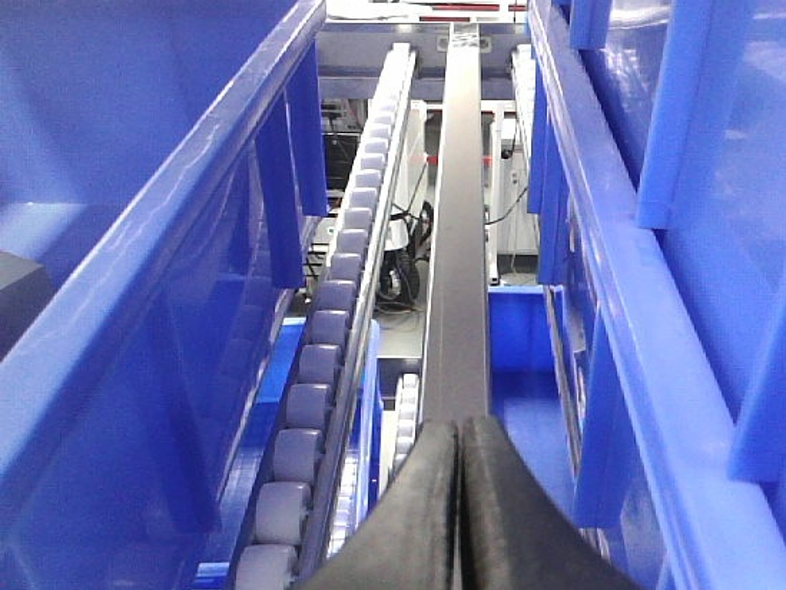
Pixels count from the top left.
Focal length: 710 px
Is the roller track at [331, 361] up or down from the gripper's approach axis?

down

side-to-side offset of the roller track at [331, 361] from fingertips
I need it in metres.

0.076 metres to the left

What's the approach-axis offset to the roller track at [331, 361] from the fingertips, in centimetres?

29.4 centimetres

